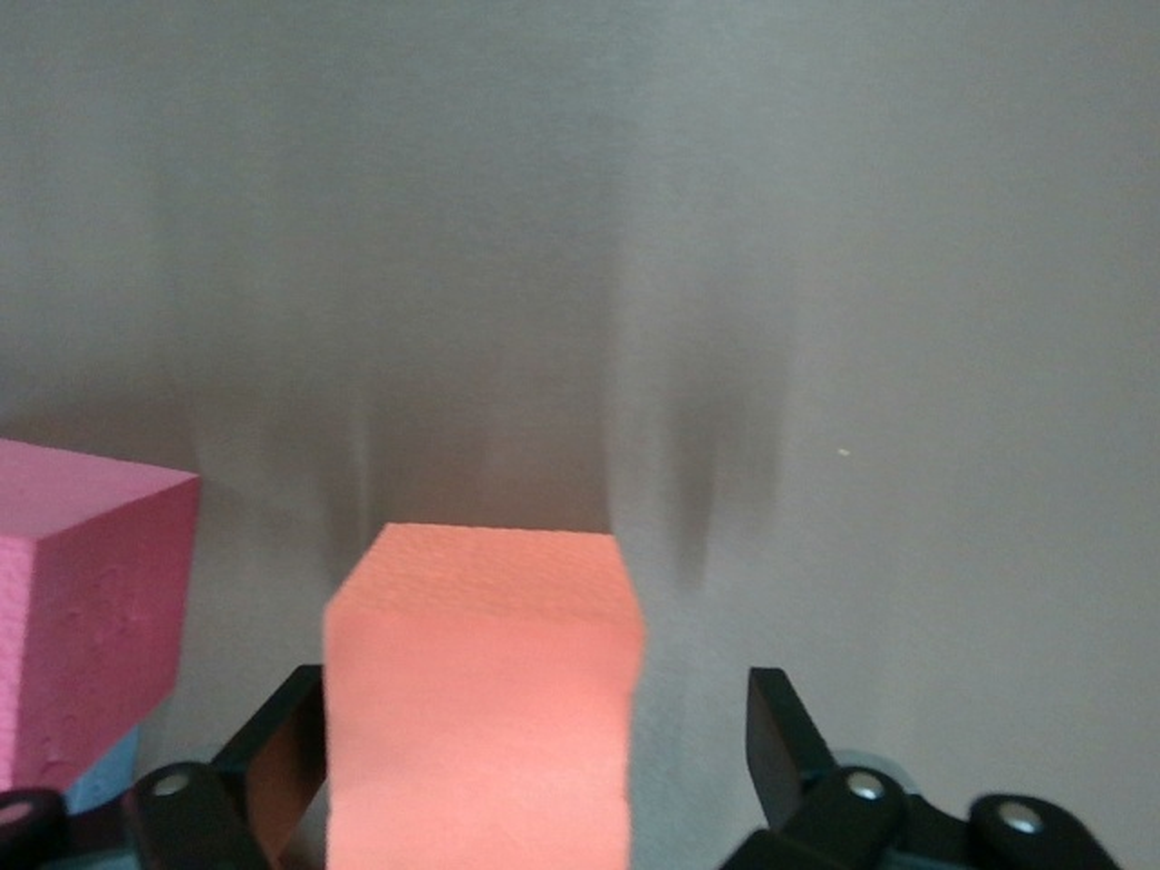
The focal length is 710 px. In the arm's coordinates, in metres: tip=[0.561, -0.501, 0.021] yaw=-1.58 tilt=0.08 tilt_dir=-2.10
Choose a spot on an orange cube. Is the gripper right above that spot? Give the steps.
Orange cube: pixel (481, 689)
Where the gripper would land: (541, 708)
Error right in the picture ≈ -0.010 m
Error up in the picture ≈ 0.025 m
Picture right, in the arm's axes = (cos(yaw), sin(yaw)) = (cos(-1.58), sin(-1.58)) = (-0.009, -1.000)
Picture up, in the arm's axes = (-sin(yaw), cos(yaw)) = (1.000, -0.009)
Move = error right × picture right + error up × picture up = -0.010 × (-0.009, -1.000) + 0.025 × (1.000, -0.009) = (0.025, 0.010) m
New position = tip + move = (0.561, -0.501) + (0.025, 0.010) = (0.586, -0.491) m
Distance to move = √(0.025² + 0.010²) = 0.027 m
Lined up (within 0.02 m)? 0.027 ≥ 0.02, so no
